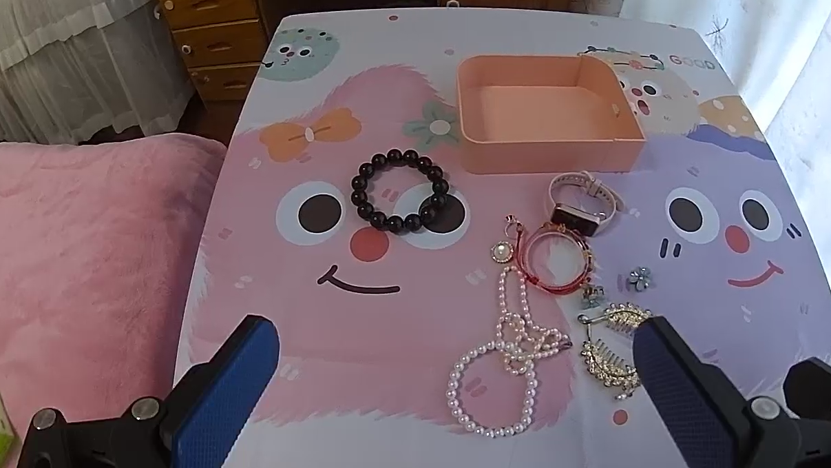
the box at column 530, row 112 how wide
Answer:
approximately 0.187 m
Which has the larger distance to the camera, the watch at column 580, row 220 or the pink blanket at column 102, row 271?
Answer:
the pink blanket
Width across the watch at column 580, row 220, please.
Answer:
approximately 0.070 m
How far does the camera sit from the box at column 530, row 112?
Answer:
approximately 0.468 m
how far away is the watch at column 580, row 220 from the pink blanket at column 102, row 271
Answer:
approximately 0.659 m
